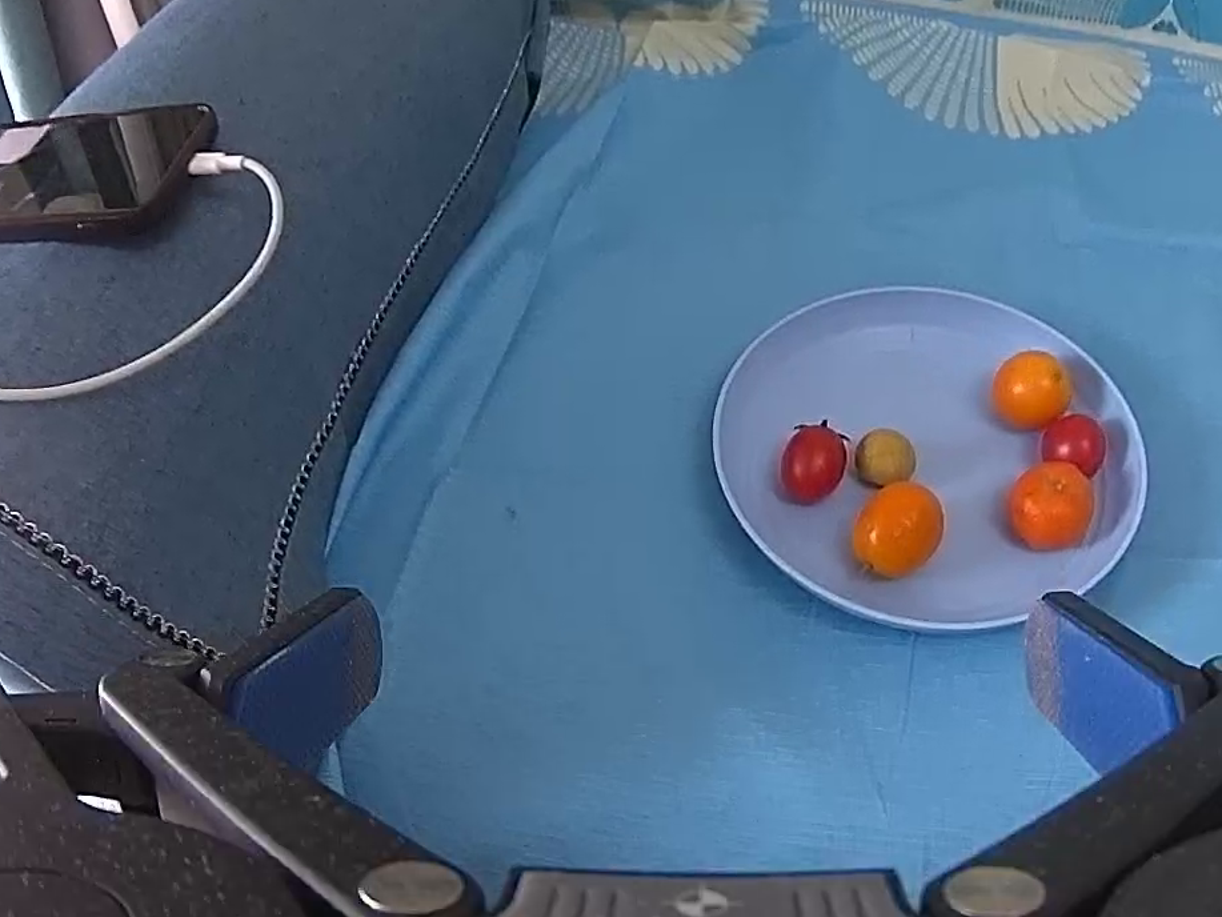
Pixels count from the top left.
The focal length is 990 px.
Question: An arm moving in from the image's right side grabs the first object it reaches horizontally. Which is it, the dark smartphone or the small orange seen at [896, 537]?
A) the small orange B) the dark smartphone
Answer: A

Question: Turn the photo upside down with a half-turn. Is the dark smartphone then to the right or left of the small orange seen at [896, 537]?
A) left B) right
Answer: B

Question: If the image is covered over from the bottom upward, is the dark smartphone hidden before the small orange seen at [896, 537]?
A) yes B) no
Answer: B

